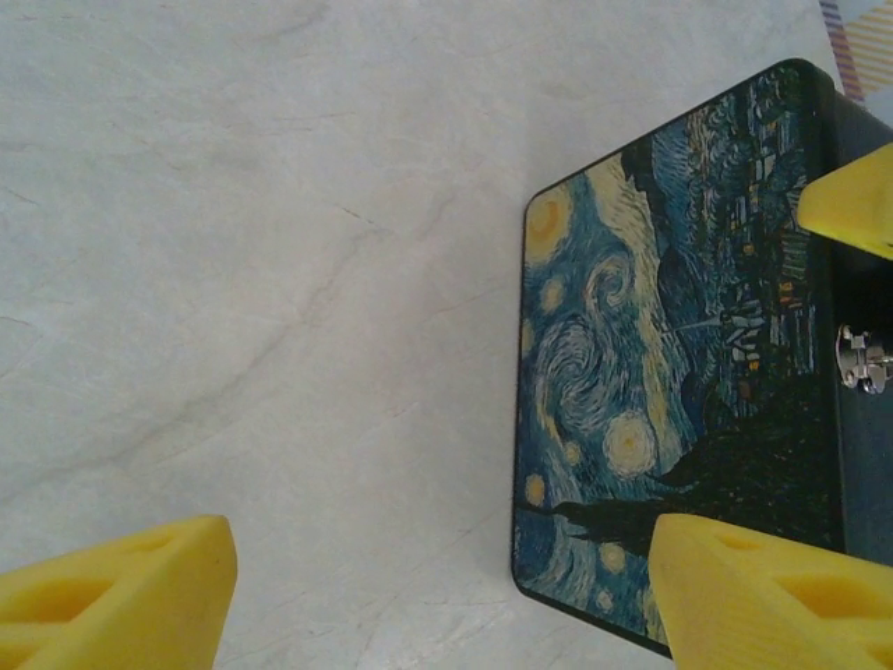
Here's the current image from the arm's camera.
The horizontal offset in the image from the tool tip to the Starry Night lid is 4.1 inches right.
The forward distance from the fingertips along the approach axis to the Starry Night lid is 5.4 inches.
